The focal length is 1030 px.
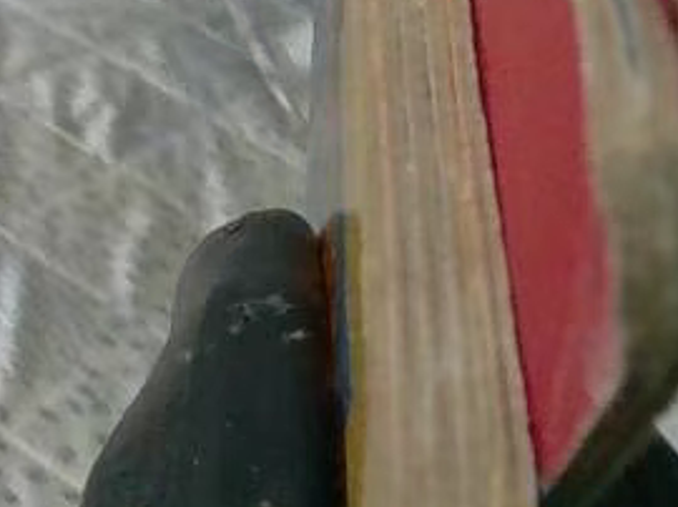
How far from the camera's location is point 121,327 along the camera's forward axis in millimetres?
489

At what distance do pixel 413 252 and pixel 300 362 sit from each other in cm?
1.1

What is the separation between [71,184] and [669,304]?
1.719 ft

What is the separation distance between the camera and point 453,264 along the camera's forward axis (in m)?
0.07

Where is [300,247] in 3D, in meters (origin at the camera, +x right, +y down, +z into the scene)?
(-0.003, -0.001, 0.081)

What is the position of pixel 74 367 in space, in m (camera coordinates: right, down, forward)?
(-0.120, 0.052, 0.461)

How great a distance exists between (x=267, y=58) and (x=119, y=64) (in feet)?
0.37

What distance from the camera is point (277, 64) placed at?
727 mm

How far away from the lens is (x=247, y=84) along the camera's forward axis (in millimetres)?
696

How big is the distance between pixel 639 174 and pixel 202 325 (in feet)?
0.10

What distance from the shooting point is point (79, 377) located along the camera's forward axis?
45.8cm

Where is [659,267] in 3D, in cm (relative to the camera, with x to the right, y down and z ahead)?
(1.9, 0.1, 6.3)

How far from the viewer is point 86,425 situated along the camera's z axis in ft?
1.44

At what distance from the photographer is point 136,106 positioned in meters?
0.64

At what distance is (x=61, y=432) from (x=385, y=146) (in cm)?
39.0

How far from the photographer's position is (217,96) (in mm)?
674

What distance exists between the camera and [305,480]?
0.205 feet
